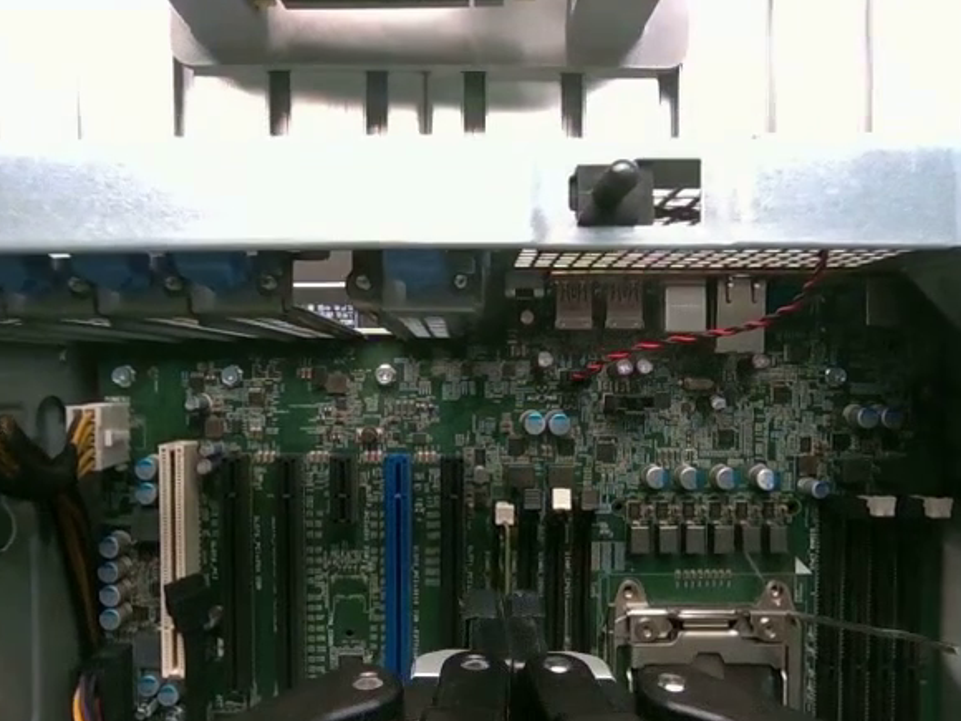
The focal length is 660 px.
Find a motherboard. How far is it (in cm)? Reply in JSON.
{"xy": [357, 488], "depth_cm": 24.6}
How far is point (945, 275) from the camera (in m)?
0.185
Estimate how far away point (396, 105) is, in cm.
26.3
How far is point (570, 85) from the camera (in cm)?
26.2
